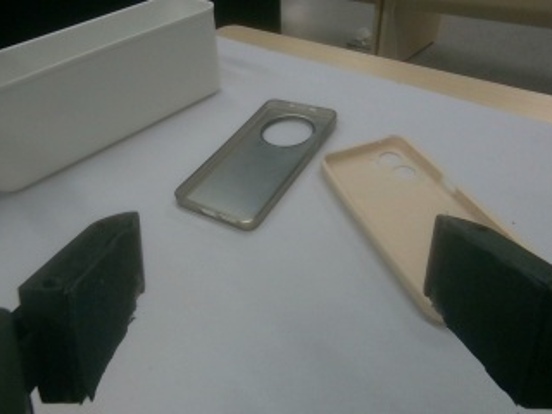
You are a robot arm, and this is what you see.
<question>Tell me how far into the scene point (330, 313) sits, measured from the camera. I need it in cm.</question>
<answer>Estimated at 22.7 centimeters.</answer>
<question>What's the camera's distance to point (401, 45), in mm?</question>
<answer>About 1923 millimeters from the camera.</answer>
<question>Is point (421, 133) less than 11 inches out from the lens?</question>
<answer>nope</answer>
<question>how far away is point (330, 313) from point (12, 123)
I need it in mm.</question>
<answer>296 millimeters or so.</answer>
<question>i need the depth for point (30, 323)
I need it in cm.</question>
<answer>Approximately 6.0 centimeters.</answer>
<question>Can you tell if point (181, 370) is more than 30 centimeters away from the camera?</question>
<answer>nope</answer>
